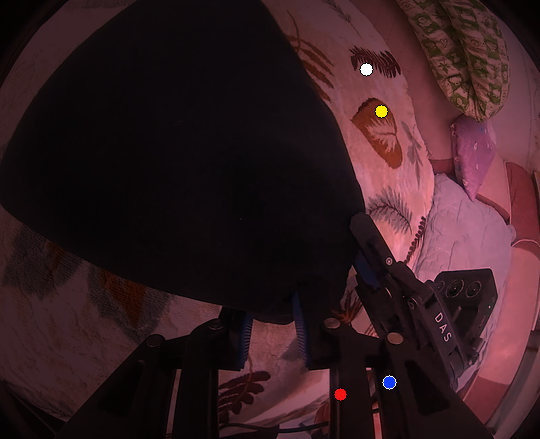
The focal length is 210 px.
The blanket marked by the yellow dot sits 0.19 m from the camera.
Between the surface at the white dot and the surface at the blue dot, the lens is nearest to the surface at the blue dot.
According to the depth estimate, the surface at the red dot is 0.04 m from the camera.
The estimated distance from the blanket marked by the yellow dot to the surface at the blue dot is 0.25 m.
